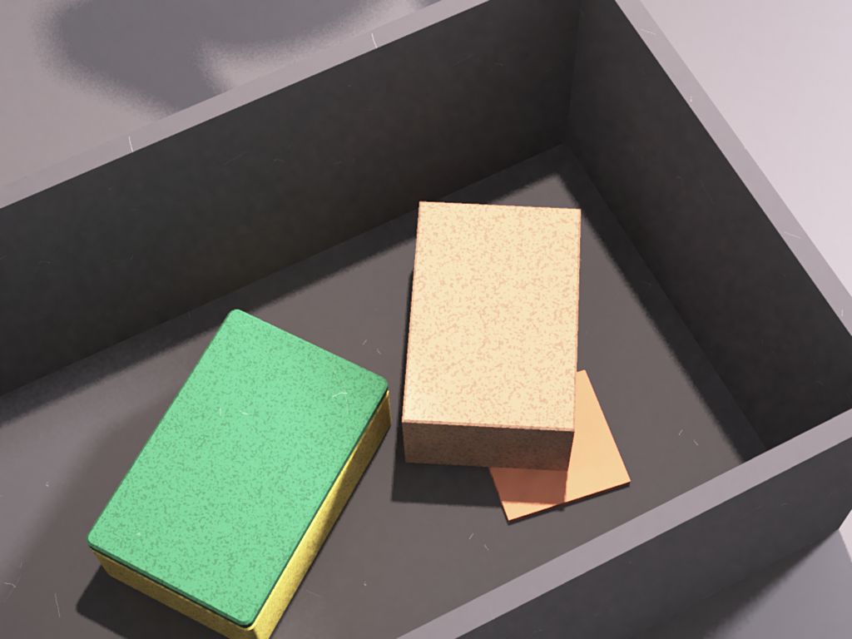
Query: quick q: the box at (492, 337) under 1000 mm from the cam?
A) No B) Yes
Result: B) Yes
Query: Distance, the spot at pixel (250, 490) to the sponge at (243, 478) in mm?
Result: 5 mm
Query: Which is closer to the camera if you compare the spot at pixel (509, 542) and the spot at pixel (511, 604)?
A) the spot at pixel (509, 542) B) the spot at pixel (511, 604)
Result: B) the spot at pixel (511, 604)
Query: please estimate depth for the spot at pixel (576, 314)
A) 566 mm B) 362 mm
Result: A) 566 mm
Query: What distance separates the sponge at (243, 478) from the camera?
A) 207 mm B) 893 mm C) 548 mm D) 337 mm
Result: C) 548 mm
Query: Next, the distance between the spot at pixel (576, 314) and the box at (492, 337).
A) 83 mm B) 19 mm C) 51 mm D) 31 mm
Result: D) 31 mm
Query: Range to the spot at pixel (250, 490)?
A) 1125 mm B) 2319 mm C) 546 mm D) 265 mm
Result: C) 546 mm
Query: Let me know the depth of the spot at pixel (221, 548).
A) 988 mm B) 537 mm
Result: B) 537 mm
